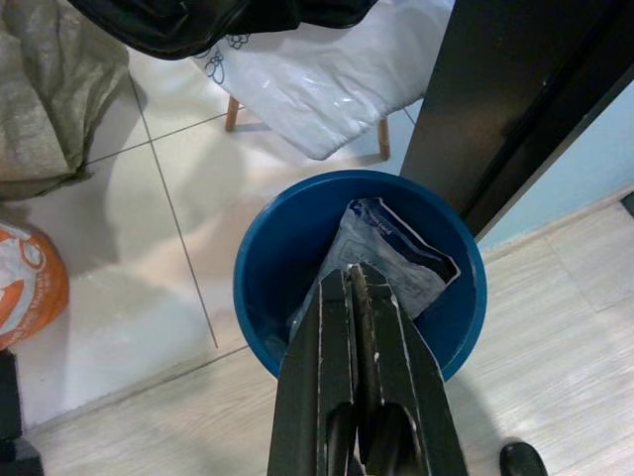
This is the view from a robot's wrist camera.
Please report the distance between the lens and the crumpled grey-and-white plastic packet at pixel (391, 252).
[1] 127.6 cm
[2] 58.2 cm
[2] 58.2 cm

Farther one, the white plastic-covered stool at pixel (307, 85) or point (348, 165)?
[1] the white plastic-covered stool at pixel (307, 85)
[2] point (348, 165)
[2] point (348, 165)

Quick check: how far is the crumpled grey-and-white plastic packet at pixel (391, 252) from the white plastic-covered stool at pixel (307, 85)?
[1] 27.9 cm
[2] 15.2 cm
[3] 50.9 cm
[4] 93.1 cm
[1] 27.9 cm

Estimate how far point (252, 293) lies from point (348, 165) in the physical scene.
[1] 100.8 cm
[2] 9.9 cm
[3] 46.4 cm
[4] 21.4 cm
[3] 46.4 cm

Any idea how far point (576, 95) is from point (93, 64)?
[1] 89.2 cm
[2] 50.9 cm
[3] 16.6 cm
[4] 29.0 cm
[1] 89.2 cm

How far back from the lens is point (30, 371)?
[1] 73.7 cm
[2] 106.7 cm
[1] 73.7 cm

